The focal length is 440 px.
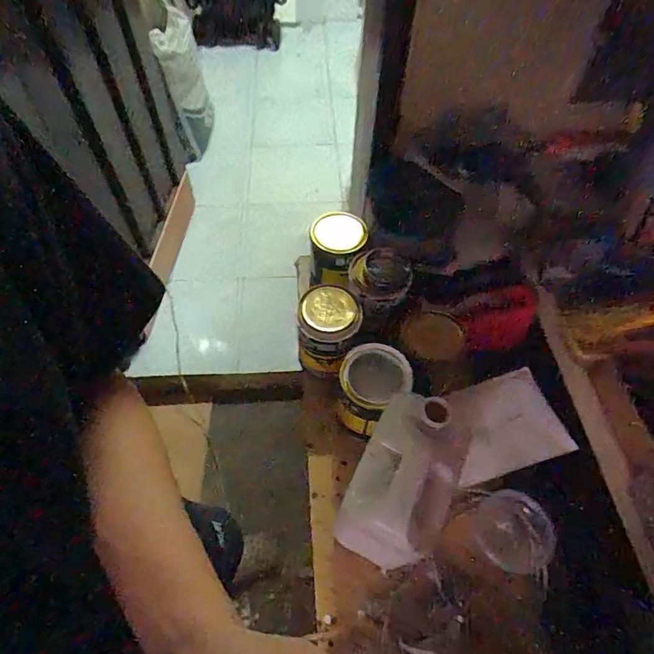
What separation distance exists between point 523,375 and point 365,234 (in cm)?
35.1

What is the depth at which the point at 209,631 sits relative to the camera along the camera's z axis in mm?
247

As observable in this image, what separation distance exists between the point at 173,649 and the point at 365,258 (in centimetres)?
61.0

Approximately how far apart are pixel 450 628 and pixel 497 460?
22.8 cm

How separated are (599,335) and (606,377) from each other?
69mm

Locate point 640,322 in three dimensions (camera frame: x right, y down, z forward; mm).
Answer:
(428, -6, 606)

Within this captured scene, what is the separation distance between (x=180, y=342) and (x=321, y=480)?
1.059 meters

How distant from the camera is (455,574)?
1.906ft

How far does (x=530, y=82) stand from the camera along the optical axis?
367 millimetres

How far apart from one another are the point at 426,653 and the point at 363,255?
57.2 cm

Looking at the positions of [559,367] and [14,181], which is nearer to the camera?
[14,181]

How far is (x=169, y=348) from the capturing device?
155.6cm

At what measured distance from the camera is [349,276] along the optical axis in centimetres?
79.8

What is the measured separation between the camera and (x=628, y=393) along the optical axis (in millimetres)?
649

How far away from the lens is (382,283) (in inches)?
30.56

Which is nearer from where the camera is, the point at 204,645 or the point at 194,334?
the point at 204,645

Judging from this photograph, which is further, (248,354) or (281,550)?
(248,354)

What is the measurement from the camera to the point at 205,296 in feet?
5.024

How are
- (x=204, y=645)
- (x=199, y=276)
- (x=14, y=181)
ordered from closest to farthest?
1. (x=204, y=645)
2. (x=14, y=181)
3. (x=199, y=276)

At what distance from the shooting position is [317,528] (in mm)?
639

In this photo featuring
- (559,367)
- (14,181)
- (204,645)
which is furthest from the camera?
(559,367)

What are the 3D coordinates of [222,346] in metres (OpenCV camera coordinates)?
(-0.384, 0.072, 1.623)

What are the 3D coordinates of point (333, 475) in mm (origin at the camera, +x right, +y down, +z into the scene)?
(10, 234, 698)
